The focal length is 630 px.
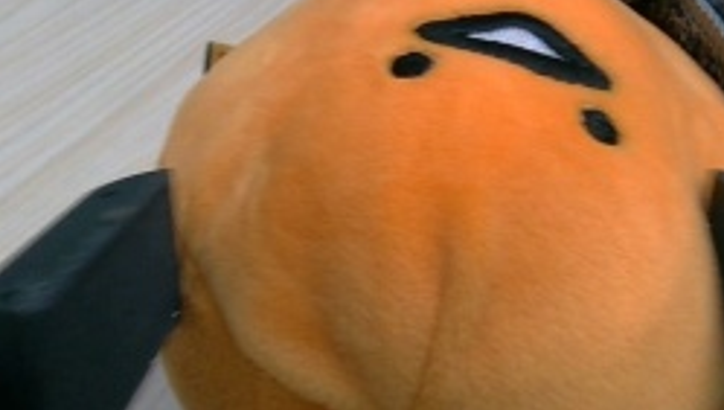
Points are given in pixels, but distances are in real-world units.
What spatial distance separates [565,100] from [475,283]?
0.093ft

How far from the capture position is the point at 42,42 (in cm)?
24.8

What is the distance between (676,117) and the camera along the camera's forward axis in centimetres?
8.9

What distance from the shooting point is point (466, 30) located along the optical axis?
0.087 meters

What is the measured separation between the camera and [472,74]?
81 mm

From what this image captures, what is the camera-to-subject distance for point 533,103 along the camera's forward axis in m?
0.080

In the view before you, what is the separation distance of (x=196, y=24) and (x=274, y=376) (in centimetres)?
21.4

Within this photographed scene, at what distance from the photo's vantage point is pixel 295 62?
89 mm

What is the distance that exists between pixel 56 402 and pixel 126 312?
0.047 feet

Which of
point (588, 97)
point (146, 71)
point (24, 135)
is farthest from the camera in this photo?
point (146, 71)

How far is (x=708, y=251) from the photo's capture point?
0.084 meters

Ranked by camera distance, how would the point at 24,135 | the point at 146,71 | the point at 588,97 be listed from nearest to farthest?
the point at 588,97, the point at 24,135, the point at 146,71

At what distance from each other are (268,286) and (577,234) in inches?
1.49

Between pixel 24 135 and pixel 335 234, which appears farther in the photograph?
pixel 24 135

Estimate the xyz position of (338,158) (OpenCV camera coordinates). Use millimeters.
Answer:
(-3, -6, 78)

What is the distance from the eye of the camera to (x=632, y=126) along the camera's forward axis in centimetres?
8.3

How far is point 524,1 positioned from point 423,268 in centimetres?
4.4

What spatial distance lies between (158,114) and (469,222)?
176 millimetres

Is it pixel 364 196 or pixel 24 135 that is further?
pixel 24 135

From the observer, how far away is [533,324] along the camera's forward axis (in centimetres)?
7.2

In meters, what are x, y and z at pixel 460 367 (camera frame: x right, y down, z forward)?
(0.011, 0.018, 0.072)

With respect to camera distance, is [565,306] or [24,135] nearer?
[565,306]

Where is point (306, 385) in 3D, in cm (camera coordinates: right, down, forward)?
(-0.7, 2.2, 7.8)
